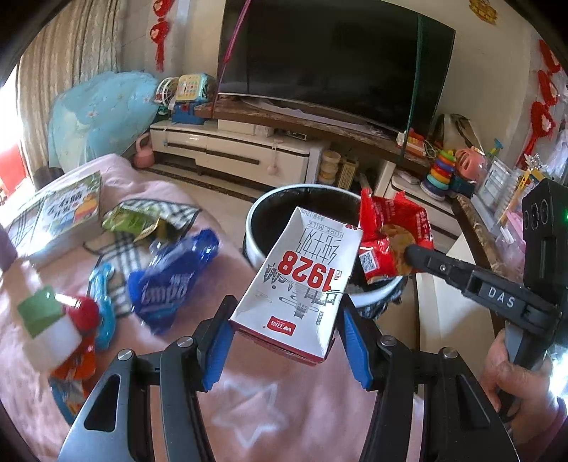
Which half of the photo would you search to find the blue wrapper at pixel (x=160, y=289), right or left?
Left
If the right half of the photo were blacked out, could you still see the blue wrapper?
Yes
